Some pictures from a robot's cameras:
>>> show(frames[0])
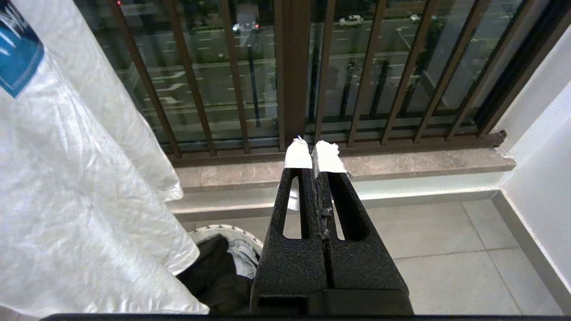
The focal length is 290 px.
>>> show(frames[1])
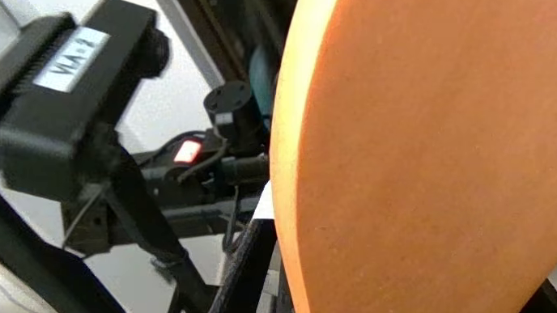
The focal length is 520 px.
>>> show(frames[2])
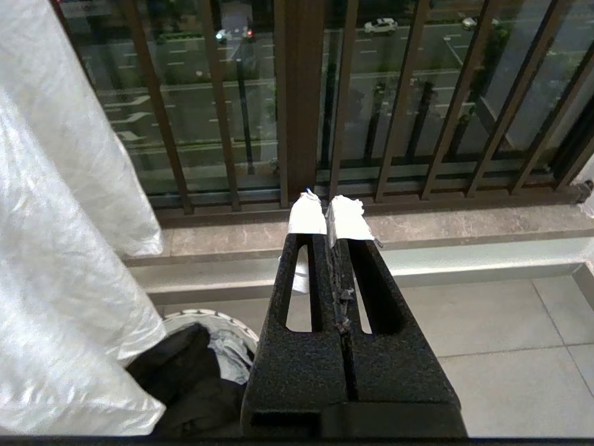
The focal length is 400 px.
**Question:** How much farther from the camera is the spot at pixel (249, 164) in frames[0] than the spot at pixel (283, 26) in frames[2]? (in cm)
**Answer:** 31.3cm

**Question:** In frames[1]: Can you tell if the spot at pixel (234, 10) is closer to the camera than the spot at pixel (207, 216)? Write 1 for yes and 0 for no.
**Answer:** 0

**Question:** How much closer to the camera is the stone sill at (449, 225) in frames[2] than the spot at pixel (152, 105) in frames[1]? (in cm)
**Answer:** 63.9cm

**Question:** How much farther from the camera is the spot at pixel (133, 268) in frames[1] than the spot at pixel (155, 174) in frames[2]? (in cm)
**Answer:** 42.3cm

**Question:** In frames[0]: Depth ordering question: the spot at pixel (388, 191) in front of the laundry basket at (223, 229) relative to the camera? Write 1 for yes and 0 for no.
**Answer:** 0

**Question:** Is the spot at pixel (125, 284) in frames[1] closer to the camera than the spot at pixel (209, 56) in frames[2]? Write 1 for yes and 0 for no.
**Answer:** 0

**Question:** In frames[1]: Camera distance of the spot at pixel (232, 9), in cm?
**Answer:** 162.5cm

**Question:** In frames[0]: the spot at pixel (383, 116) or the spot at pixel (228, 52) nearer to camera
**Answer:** the spot at pixel (228, 52)

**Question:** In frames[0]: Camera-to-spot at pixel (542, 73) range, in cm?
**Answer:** 93.0cm

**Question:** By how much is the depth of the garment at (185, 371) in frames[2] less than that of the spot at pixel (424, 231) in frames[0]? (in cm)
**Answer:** 39.9cm

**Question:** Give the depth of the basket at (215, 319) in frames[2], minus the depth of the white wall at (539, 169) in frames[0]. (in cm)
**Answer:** -18.9cm

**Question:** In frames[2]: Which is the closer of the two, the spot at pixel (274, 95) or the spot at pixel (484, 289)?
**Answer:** the spot at pixel (274, 95)

